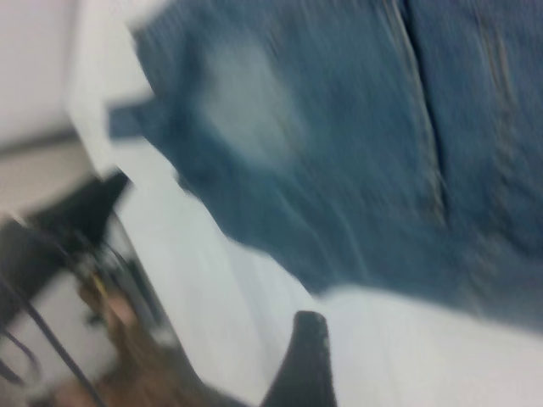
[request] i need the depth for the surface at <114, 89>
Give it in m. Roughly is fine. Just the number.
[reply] 0.69
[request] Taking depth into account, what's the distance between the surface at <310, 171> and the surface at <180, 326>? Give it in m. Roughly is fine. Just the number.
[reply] 0.64
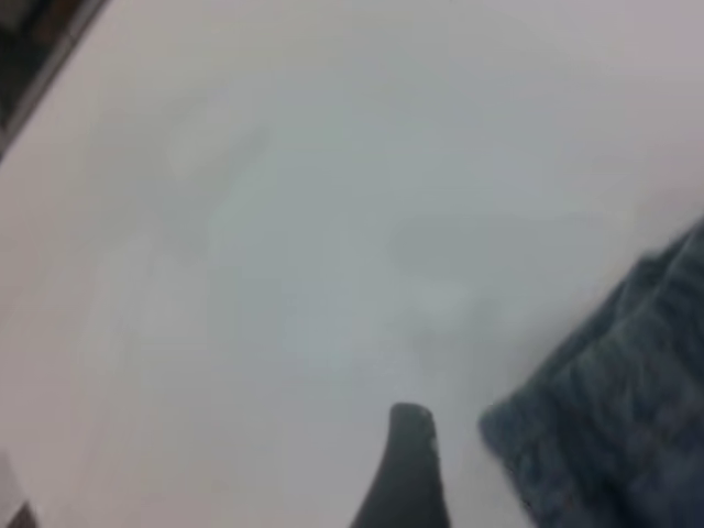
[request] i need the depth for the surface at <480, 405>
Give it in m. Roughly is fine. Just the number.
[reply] 0.29
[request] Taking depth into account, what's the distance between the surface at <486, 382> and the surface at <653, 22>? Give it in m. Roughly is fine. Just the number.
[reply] 0.18
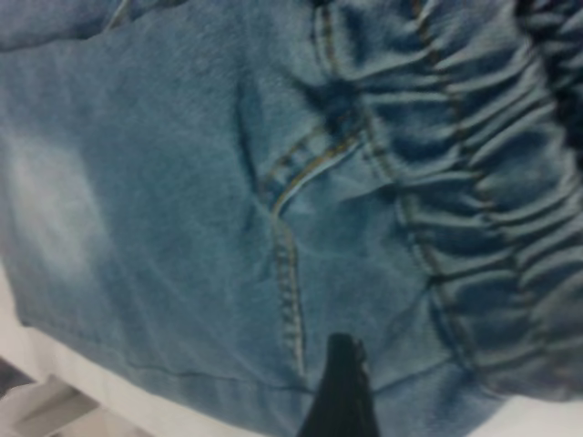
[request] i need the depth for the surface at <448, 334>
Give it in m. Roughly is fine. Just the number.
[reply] 0.13
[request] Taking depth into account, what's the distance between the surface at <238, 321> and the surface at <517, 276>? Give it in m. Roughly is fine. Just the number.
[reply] 0.13
